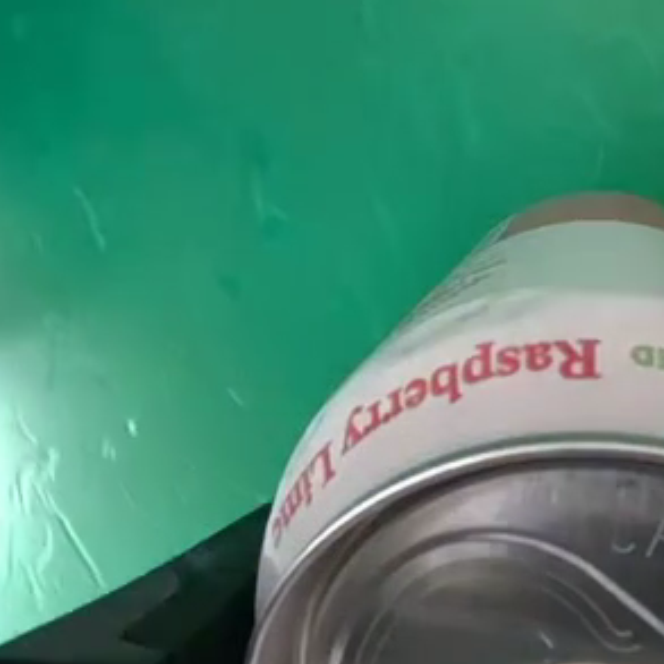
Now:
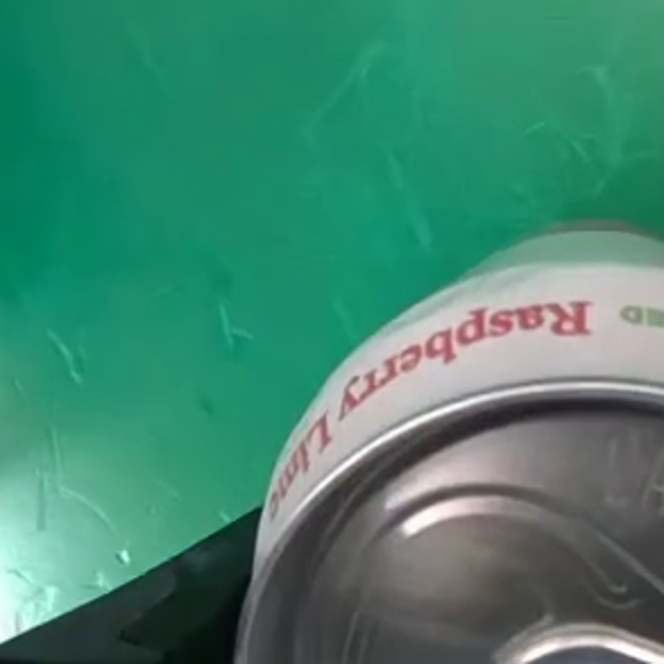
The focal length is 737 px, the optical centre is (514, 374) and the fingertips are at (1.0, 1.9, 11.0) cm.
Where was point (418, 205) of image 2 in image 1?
[472, 100]
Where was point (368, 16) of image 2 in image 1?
out of view
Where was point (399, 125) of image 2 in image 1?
[464, 16]
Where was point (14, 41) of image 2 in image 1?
out of view
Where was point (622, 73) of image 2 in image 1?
out of view
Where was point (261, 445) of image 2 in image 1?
[283, 334]
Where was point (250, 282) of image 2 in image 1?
[289, 160]
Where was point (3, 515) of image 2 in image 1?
[11, 372]
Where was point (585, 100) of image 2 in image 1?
out of view
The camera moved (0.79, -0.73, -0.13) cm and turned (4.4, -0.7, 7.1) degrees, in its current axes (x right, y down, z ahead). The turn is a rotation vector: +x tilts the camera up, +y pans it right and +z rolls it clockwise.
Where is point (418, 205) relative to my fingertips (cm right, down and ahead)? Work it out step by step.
In image 1: (472, 100)
Lens distortion: small
With the camera's turn undone = (472, 100) rotated by (-4.4, 0.7, -7.1) degrees = (453, 169)
Disparity in y = 169 − 205 = -36 px
Pixels from centre = 169 − 374 = -205 px
Depth = (focal length × move down − pixels from centre × move ahead) / disparity = (737 × (-0.73) − (-205) × (-0.13)) / (-36) = (-538.01 − 26.65) / (-36) = -564.66 / (-36) = 15.7 cm
Right of the camera = (x − centre x) × depth / focal length = (418 − 514) × 15.7 / 737 = -2.0 cm
Down from the camera = (y − centre y) × depth / focal length = (205 − 374) × 15.7 / 737 = -3.6 cm
From the fingertips = (right, down, depth) − fingertips = (-2.0, -3.6, 15.7) − (1.0, 1.9, 11.0) = (-3.0, -5.5, 4.7) cm
Between the fingers? no
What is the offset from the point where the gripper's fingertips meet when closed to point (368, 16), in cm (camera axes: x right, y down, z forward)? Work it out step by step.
In image 1: out of view, so can't triangulate
Depth by eye ≈ 15.4 cm
Right of the camera = (x − centre x) × depth / focal length = (368 − 514) × 15.4 / 737 = -3.1 cm
Down from the camera = (y − centre y) × depth / focal length = (16 − 374) × 15.4 / 737 = -7.5 cm
From the fingertips = (right, down, depth) − fingertips = (-3.1, -7.5, 15.4) − (1.0, 1.9, 11.0) = (-4.1, -9.4, 4.4) cm
Between the fingers? no
